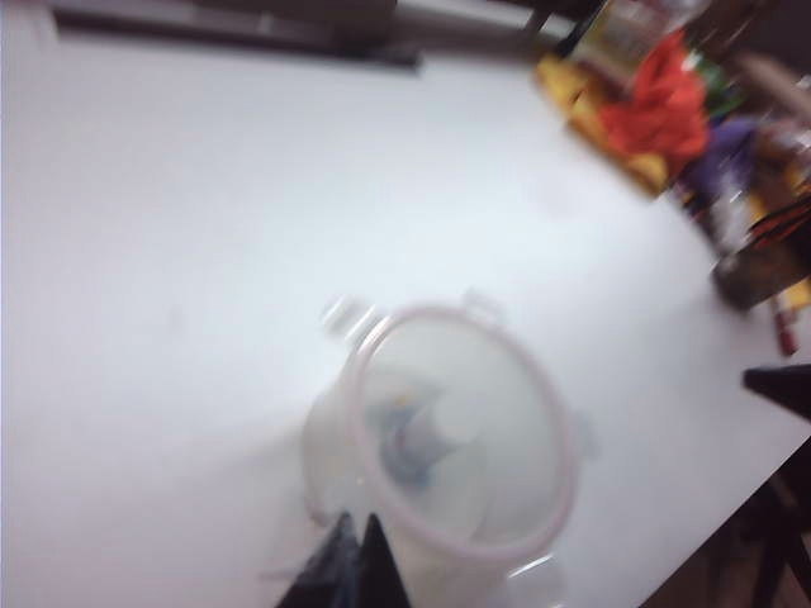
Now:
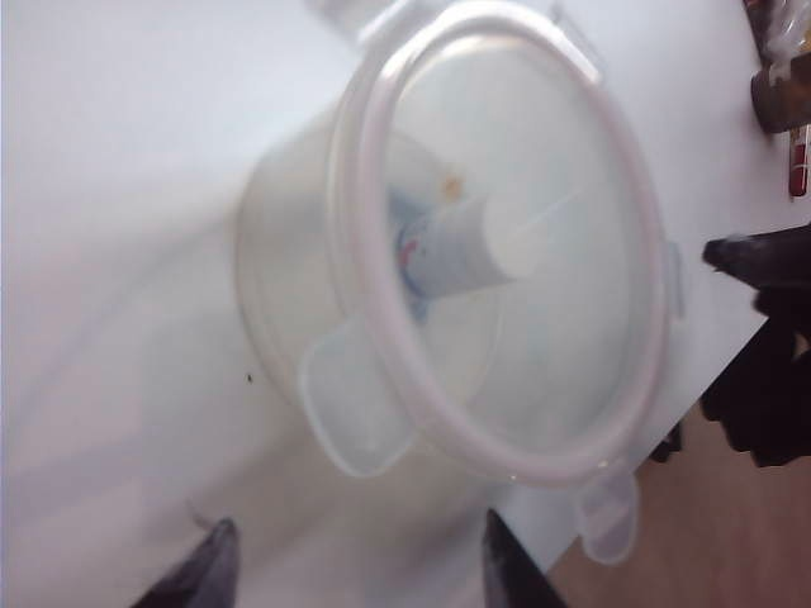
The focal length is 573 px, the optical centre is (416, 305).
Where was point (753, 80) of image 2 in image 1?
[713, 272]
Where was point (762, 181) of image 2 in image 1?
[745, 349]
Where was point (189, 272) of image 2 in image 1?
[276, 467]
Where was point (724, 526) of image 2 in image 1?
out of view
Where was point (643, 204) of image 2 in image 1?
[545, 389]
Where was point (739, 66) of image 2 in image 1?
[696, 265]
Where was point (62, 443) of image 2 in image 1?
[214, 565]
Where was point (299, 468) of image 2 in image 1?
hidden
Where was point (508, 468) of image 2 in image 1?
[446, 549]
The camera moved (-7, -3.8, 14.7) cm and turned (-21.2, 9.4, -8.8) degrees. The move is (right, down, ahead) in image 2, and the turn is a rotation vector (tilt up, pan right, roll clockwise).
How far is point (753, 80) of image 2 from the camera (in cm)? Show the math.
In image 1: (713, 272)
Lens distortion: small
With the camera's turn undone = (713, 272) rotated by (21.2, -9.4, 8.8) degrees = (637, 97)
Parallax in x = 637 - 753 = -116 px
Pixels from centre = 637 - 416 = 221 px
Depth = (focal length * move right - pixels from centre * move ahead) / parallax = (573 * (-7) - 221 * 14.7) / (-116) = (-4011 - 3248.7) / (-116) = -7259.7 / (-116) = 62.6 cm
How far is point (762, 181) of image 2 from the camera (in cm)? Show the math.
In image 1: (745, 349)
Lens distortion: small
With the camera's turn undone = (745, 349) rotated by (21.2, -9.4, 8.8) degrees = (642, 179)
Parallax in x = 642 - 762 = -120 px
Pixels from centre = 642 - 416 = 226 px
Depth = (focal length * move right - pixels from centre * move ahead) / parallax = (573 * (-7) - 226 * 14.7) / (-120) = (-4011 - 3322.2) / (-120) = -7333.2 / (-120) = 61.1 cm
